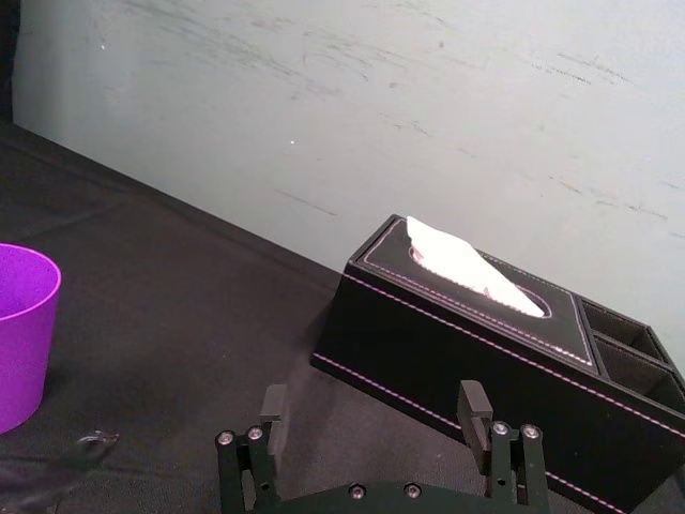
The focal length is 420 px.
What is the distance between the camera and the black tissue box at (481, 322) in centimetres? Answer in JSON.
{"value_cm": 26.6}
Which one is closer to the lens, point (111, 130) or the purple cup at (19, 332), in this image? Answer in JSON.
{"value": "purple cup at (19, 332)"}
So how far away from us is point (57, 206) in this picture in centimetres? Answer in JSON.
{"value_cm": 39.8}
